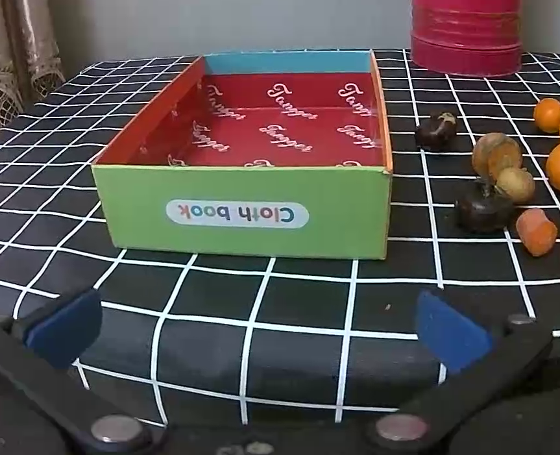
Query: dist the surface at (62, 341) to the surface at (120, 84)?
Result: ~55.5 cm
Query: Distance from the surface at (1, 110) to the surface at (108, 121)?
Result: ~30.5 cm
Query: quick q: the surface at (108, 121) farther from cam than the surface at (115, 392)? Write 1 for yes and 0 for no.
Result: 1
Query: How far does the surface at (242, 285) lie from the point of view of this shot?
Result: ~25.4 cm
Query: Tell me the distance from the viewpoint to the surface at (509, 180).
Result: ~28.4 cm
Query: Say whether the surface at (62, 341) is located less than 6 cm from the camera that shot this. Write 1 for yes and 0 for no.
Result: 0
